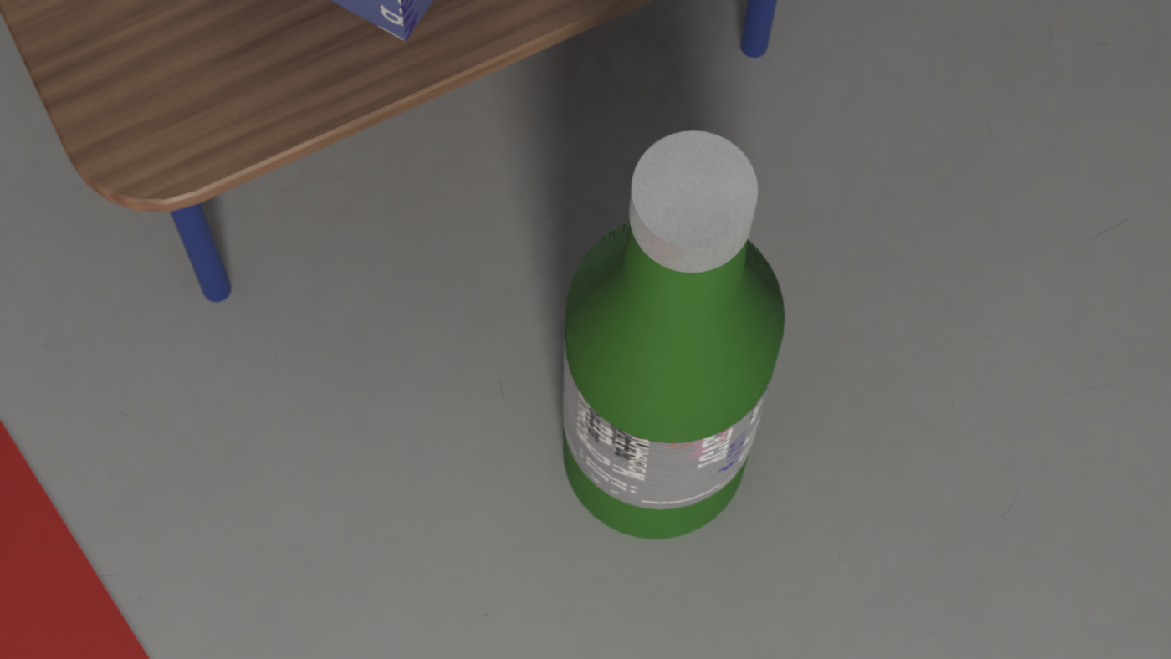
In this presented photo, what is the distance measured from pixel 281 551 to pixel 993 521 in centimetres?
23.0

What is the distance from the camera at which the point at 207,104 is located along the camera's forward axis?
2.299 feet

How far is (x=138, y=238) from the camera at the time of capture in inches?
32.33

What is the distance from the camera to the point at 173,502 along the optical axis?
0.793m

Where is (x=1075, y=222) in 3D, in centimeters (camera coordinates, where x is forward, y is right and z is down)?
(82.8, 16.5, -3.6)

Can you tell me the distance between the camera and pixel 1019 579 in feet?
2.588

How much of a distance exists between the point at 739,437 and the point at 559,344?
0.393ft

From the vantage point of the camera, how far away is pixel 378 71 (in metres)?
0.705

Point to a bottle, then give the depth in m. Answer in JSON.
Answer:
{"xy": [671, 344], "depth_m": 0.634}

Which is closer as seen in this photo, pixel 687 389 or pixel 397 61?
pixel 687 389

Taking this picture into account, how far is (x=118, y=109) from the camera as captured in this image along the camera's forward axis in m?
0.700

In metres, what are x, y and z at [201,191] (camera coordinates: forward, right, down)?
(0.693, -0.108, -0.039)

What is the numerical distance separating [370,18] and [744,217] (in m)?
0.173

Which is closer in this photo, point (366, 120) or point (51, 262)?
point (366, 120)

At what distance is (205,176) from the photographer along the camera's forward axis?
0.694 metres

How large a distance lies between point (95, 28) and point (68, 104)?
0.081 feet

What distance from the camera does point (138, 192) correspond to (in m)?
0.692

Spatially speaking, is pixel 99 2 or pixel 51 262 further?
pixel 51 262
